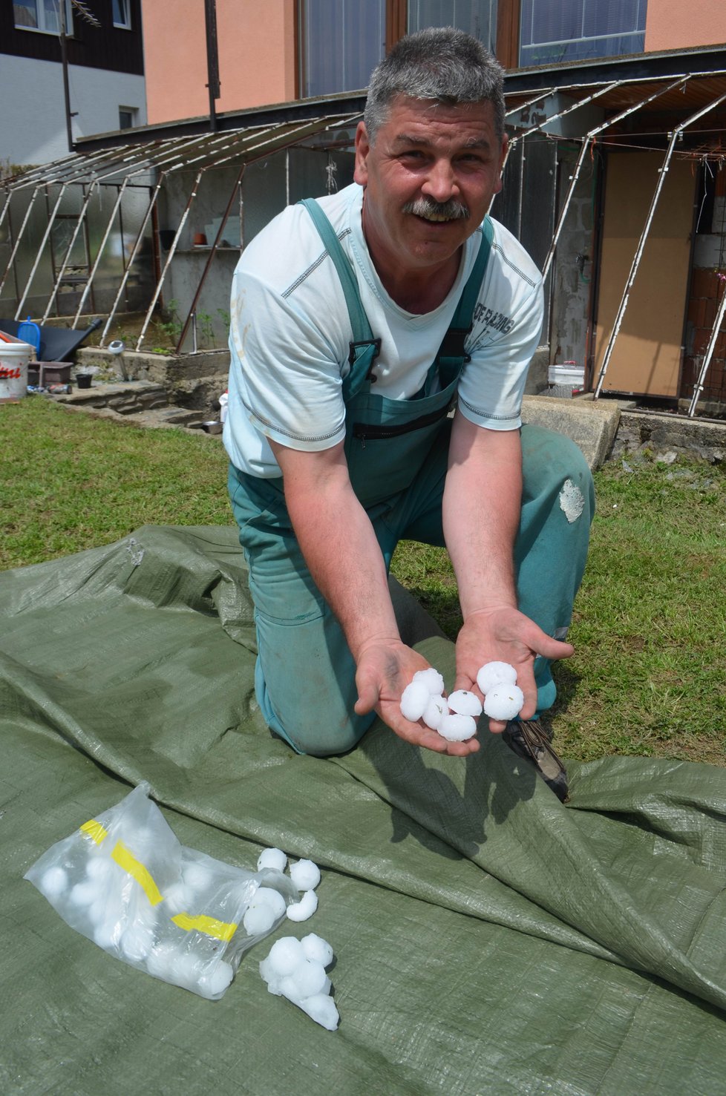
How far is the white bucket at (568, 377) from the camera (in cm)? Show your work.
Edges: (548, 377), (584, 377)
Real size: about 34.0 cm
Size in the image = 584 - 548 = 36 px
Focal length: about 910 px
Distance = focal length * real size / size in the image = 910 * 34.0 / 36 = 859.4 cm
